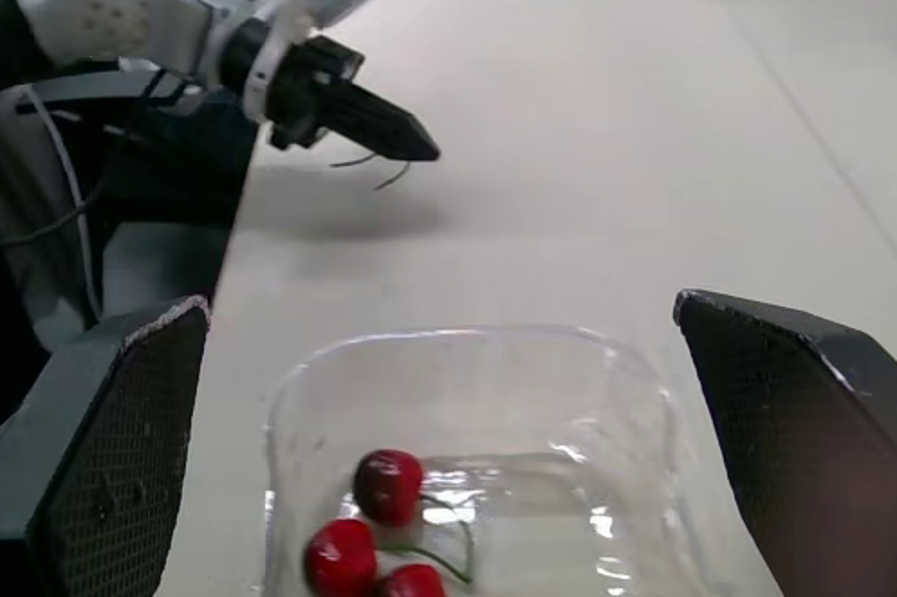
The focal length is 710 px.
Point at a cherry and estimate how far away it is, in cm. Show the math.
Location: (338, 554)
Edges: (304, 562), (376, 562)
Apparent span = 376 - 304 = 72 px
True span: about 2.9 cm
Distance from the camera = focal length * true span / apparent span = 710 * 2.9 / 72 = 28.6 cm
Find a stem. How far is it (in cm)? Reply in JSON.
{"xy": [430, 500], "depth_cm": 31.2}
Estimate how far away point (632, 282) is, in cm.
39.5
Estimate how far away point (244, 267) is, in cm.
43.0
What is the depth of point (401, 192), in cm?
46.6
